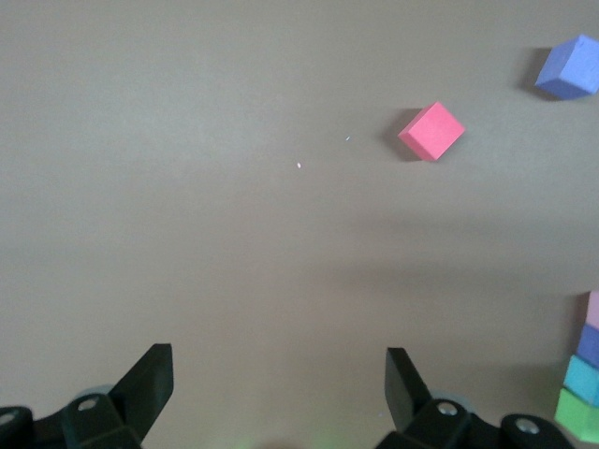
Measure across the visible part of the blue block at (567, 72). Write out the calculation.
Real size ≈ 8.2 cm
Endpoints: (567, 41), (567, 98)
Size in the image = 98 − 41 = 57 px
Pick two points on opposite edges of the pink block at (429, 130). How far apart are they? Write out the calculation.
Real size ≈ 6.6 cm
Endpoints: (416, 116), (447, 148)
Size in the image = √((447 − 416)² + (148 − 116)²) = 45 px
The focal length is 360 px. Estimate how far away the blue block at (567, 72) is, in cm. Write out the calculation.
Distance from the camera = focal length × real size ÷ size in the image = 360 × 8.2 ÷ 57 = 51.8 cm
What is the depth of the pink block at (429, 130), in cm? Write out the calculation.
Distance from the camera = focal length × real size ÷ size in the image = 360 × 6.6 ÷ 45 = 52.8 cm
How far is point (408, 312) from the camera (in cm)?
63.8
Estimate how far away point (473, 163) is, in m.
0.59
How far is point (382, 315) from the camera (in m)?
0.64
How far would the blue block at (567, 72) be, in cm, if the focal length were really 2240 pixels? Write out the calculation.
Distance from the camera = focal length × real size ÷ size in the image = 2240 × 8.2 ÷ 57 = 322.2 cm
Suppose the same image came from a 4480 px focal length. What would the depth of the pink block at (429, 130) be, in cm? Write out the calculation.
Distance from the camera = focal length × real size ÷ size in the image = 4480 × 6.6 ÷ 45 = 657.1 cm
